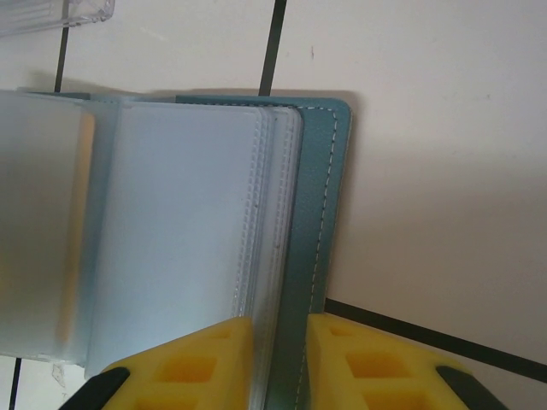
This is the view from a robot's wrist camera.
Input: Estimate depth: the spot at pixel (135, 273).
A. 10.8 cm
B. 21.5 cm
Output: A
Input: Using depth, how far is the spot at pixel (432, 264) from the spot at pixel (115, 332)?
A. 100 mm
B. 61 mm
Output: A
